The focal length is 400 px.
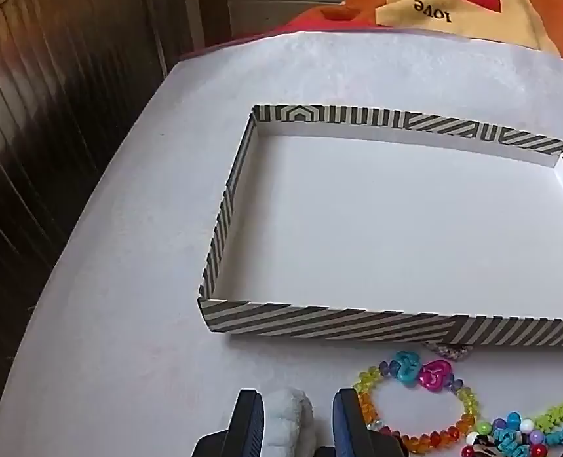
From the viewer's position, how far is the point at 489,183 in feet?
1.125

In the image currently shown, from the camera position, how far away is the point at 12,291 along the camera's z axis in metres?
0.367

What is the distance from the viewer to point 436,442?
0.630 feet

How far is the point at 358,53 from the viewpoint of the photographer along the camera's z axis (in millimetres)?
440

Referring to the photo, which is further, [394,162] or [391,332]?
[394,162]

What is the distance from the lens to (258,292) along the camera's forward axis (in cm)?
26.9

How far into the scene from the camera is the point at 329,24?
1.504ft

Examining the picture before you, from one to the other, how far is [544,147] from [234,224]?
1.082ft

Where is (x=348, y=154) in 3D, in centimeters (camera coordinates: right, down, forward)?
(6.2, -7.1, 37.2)

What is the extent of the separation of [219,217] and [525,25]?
50.6 centimetres

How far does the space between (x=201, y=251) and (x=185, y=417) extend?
0.126 metres

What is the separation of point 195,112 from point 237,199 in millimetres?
167

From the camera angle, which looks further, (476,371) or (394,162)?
(394,162)

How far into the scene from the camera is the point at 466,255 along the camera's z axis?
0.288 m

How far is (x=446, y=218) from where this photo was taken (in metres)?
0.314

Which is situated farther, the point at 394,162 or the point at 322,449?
the point at 394,162

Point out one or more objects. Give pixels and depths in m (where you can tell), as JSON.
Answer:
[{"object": "fluffy pale scrunchie", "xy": [290, 448], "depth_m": 0.166}, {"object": "rainbow bead bracelet", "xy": [430, 438]}]

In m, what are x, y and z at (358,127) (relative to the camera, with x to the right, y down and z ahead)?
(0.073, -0.100, 0.380)
